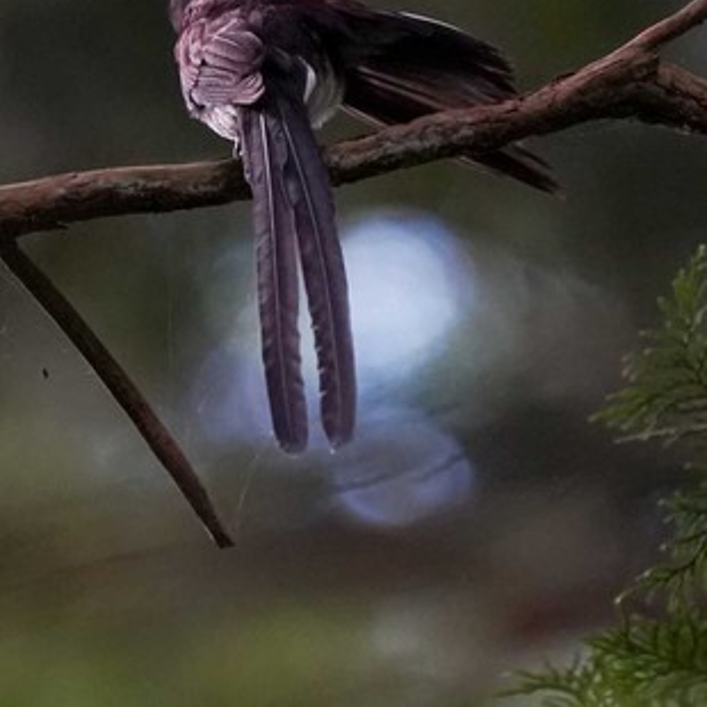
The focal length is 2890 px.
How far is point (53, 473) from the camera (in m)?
1.22
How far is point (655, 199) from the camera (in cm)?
122.6
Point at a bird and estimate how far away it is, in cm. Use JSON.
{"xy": [274, 122], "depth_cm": 102.9}
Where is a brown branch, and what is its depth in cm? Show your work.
Position in the image: (115, 384)
Endpoints: (7, 240), (231, 543)
Apparent size = √((231 − 7)² + (543 − 240)²) = 377 px
Physical size ≈ 12.8 cm
Distance = focal length × physical size / apparent size = 2890 × 12.8 / 377 = 98.1 cm
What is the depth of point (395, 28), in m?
1.08
